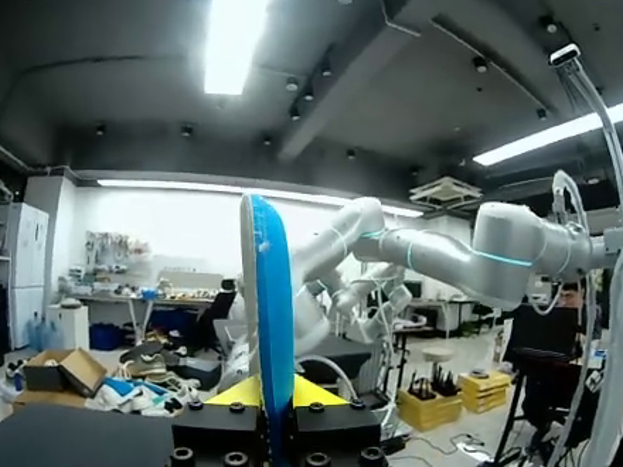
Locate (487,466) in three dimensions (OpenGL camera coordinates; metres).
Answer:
(1.097, -1.291, -1.115)

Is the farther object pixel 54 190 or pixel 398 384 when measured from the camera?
pixel 54 190

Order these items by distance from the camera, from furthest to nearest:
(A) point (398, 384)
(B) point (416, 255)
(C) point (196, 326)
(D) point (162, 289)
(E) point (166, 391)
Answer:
(D) point (162, 289), (C) point (196, 326), (A) point (398, 384), (E) point (166, 391), (B) point (416, 255)

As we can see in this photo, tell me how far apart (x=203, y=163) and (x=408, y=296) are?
3.76 m

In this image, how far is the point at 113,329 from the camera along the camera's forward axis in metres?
3.38

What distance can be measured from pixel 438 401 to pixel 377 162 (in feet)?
14.44

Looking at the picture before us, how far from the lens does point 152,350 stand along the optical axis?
3.874 feet

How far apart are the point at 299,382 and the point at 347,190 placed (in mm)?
5091

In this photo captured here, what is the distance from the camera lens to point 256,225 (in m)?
0.09

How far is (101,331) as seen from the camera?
10.499 feet

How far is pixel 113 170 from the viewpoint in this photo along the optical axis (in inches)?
150.34

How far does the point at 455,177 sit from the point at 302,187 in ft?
9.03

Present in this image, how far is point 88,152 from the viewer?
3700 mm

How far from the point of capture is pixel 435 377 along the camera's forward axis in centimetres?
209.0

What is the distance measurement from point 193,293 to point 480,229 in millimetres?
4339

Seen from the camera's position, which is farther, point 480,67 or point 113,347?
point 113,347

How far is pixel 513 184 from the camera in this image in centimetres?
440.4

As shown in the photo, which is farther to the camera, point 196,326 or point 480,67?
point 196,326

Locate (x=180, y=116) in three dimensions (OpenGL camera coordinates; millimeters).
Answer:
(-1830, 1746, -3813)

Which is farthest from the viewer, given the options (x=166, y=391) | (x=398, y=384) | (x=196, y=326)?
(x=196, y=326)

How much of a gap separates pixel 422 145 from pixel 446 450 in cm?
437.9

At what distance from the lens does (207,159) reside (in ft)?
14.37

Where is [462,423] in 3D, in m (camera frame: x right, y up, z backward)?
(1.234, -1.421, -1.770)
